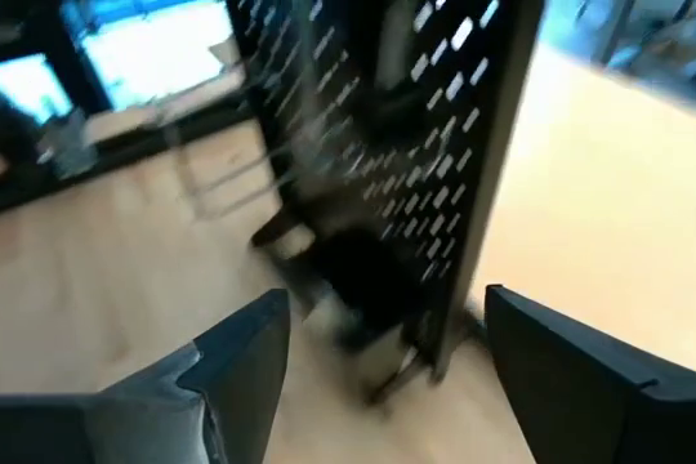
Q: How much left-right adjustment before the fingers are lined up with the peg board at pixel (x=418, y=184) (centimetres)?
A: From here, 3.2 cm right.
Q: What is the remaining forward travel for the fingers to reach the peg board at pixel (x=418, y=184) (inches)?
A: Estimated 6.5 in.
